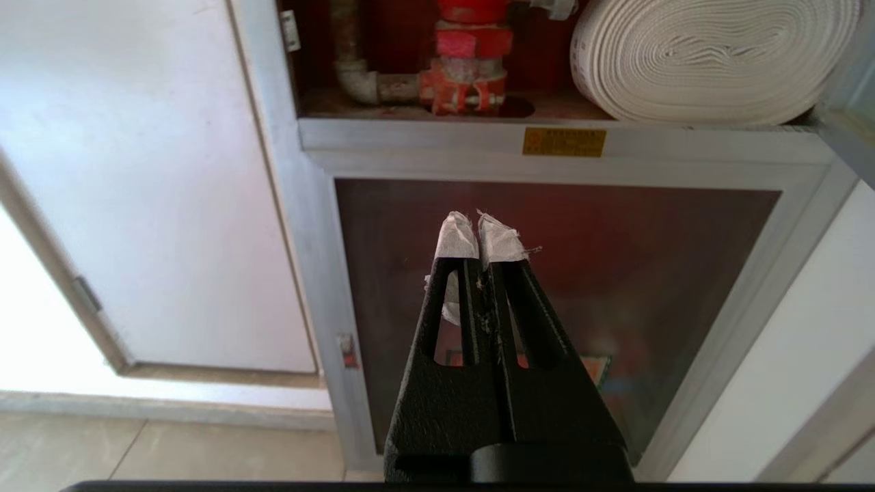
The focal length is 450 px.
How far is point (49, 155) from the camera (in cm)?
82.9
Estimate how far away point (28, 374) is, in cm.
122.5
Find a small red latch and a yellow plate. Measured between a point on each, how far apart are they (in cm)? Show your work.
Small red latch: at (346, 350), depth ≈ 76.3 cm
Yellow plate: at (564, 141), depth ≈ 52.1 cm
Offset in the image plane ≈ 42.6 cm
Depth offset = 76.3 - 52.1 = 24.2 cm
Distance = √(offset in the image plane² + depth offset²) = √(42.6² + 24.2²) = 49.0 cm
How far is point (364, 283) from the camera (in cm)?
67.1
